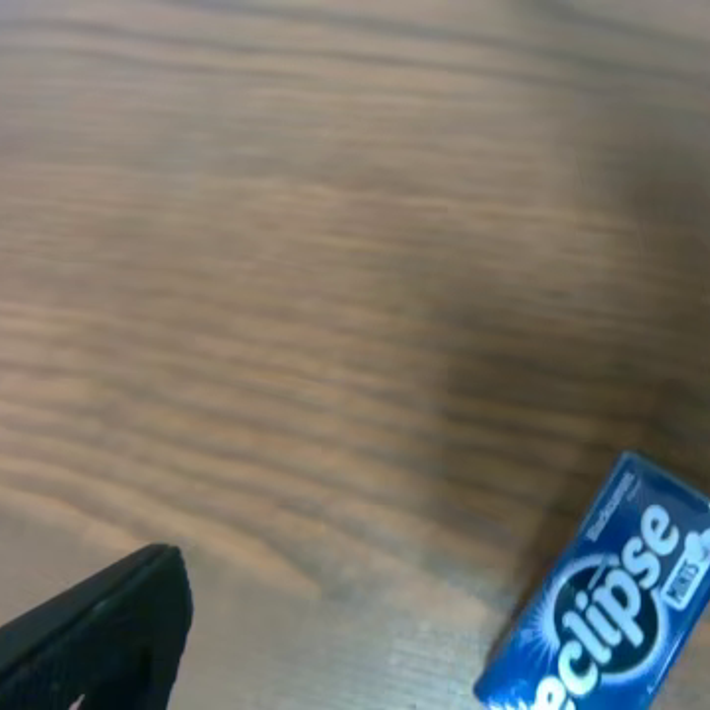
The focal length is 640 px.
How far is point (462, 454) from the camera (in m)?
0.203
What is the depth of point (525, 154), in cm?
23.1
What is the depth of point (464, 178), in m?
0.232
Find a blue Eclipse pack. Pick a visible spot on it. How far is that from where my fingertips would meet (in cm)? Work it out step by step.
Where the fingertips would meet: pixel (446, 583), depth ≈ 9.5 cm
Blue Eclipse pack: pixel (590, 651), depth ≈ 15.9 cm
Ahead = object depth - fingertip depth = 15.9 - 9.5 = 6.4 cm
Right of the fingertips ≈ 3.5 cm
Down from the fingertips ≈ 4.0 cm
Distance = √(ahead² + right² + down²) = √(6.4² + 3.5² + 4.0²) = 8.3 cm
